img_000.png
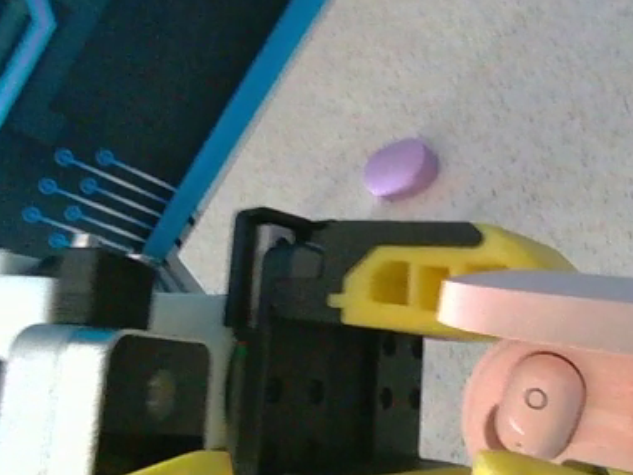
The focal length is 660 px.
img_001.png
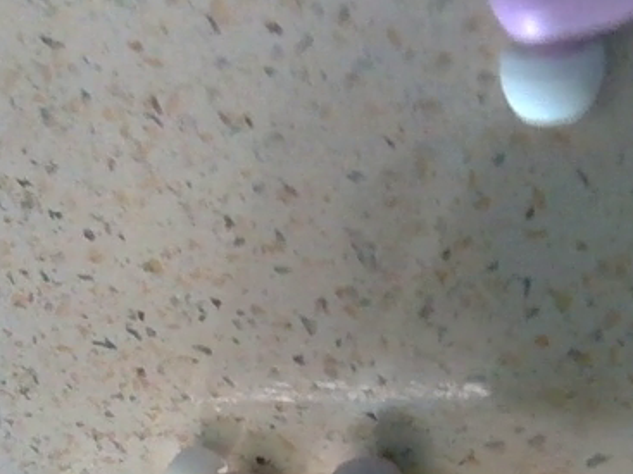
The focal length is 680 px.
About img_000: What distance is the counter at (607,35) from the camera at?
44.8 centimeters.
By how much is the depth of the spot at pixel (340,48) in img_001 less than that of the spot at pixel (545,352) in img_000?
3.5 centimeters.
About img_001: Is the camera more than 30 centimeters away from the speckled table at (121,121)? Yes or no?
No.
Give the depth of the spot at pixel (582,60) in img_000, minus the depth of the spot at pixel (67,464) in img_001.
30.7 centimeters.
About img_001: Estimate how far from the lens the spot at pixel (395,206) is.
10.1 centimeters.
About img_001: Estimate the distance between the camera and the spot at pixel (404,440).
11.3 centimeters.
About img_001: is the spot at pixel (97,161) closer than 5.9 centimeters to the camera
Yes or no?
No.
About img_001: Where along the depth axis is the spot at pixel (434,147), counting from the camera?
9.6 centimeters.
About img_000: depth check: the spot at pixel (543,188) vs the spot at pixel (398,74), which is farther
The spot at pixel (398,74).
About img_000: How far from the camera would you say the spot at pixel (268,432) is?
16.5 centimeters.
